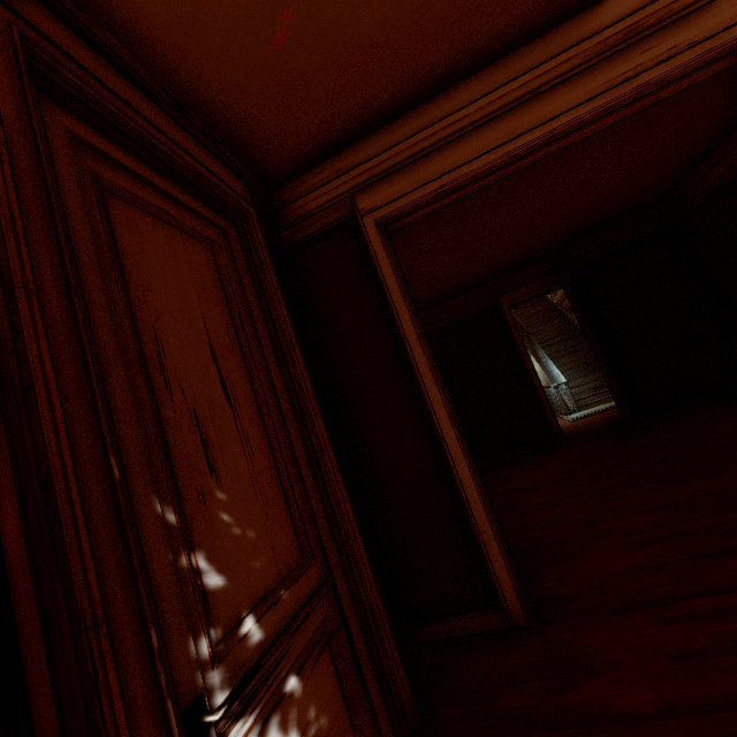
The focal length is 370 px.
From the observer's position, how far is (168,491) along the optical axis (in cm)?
127

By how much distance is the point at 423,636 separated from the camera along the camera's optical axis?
272 centimetres

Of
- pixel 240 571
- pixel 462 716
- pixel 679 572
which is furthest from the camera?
pixel 679 572

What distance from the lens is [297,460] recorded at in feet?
6.81

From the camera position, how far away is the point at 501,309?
27.4ft

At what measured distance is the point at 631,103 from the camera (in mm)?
2564

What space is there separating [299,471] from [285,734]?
3.44 feet

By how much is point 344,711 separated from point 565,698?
1.12m

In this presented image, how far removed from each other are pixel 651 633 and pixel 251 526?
2.30 meters

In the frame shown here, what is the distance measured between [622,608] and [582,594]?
0.30 meters

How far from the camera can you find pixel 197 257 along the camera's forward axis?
6.52 ft

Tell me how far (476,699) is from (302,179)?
383 cm

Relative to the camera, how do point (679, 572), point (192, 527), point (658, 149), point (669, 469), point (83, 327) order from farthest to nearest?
point (658, 149) → point (669, 469) → point (679, 572) → point (192, 527) → point (83, 327)

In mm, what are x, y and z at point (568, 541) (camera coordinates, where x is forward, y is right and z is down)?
(3455, 1873, 1625)

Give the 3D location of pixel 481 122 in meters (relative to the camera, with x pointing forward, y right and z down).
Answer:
(2.78, 0.86, -1.86)

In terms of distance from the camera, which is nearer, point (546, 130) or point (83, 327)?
point (83, 327)

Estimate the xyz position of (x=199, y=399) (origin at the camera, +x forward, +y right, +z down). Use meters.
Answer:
(1.61, -0.74, 0.13)

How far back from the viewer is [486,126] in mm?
2791

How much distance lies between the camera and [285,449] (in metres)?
2.04

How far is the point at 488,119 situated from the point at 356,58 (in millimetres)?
1065

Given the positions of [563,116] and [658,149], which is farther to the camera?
[658,149]

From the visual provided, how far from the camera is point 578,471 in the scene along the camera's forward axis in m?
5.45

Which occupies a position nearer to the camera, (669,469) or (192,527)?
(192,527)
